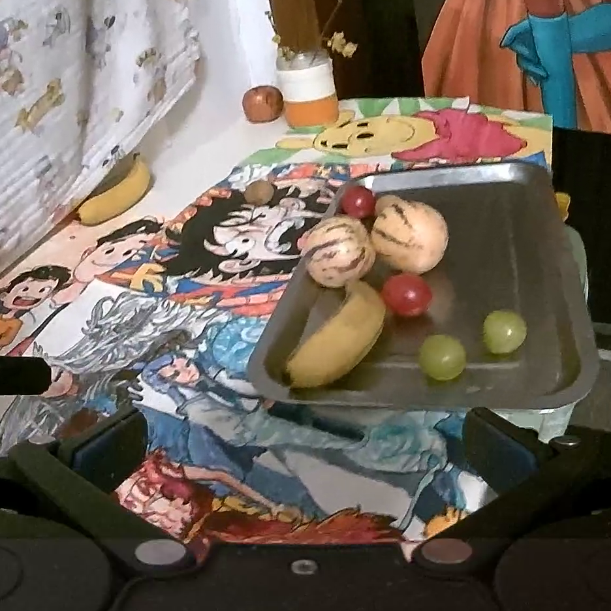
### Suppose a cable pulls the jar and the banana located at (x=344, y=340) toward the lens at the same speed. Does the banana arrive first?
yes

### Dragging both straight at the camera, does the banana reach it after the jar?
no

